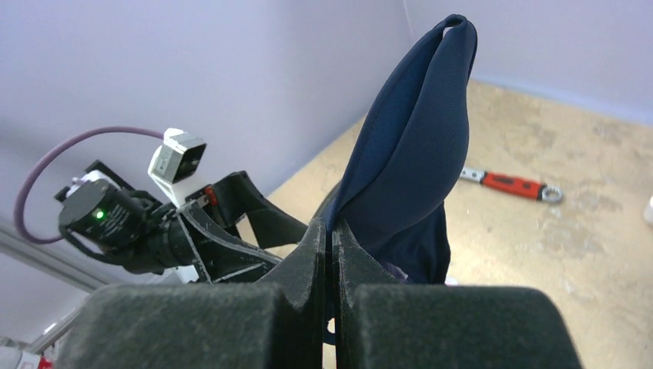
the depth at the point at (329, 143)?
96.5 centimetres.

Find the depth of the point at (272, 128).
84.6 centimetres.

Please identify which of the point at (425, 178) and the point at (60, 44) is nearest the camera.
The point at (425, 178).

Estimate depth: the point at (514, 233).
56.1 centimetres.

